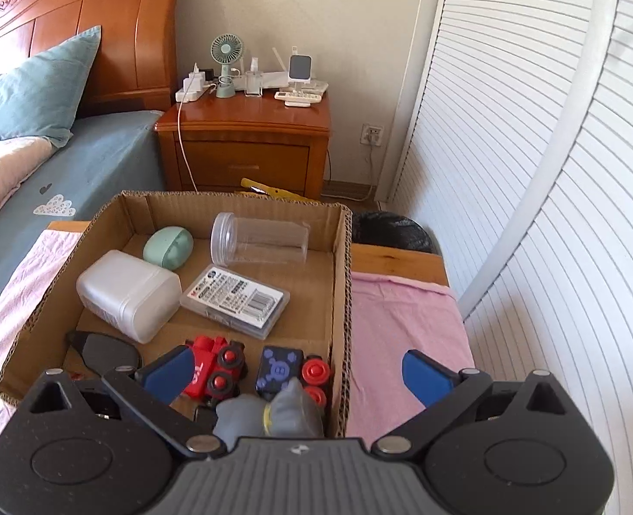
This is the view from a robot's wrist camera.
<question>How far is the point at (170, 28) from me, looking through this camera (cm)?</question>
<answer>73.3 cm</answer>
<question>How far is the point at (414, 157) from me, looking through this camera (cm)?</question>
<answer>110.2 cm</answer>
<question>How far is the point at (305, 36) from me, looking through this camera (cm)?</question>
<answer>92.7 cm</answer>
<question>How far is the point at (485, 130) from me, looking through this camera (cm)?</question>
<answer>62.5 cm</answer>
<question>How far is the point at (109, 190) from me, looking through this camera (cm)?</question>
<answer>62.0 cm</answer>
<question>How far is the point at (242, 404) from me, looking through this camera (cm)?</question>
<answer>18.0 cm</answer>
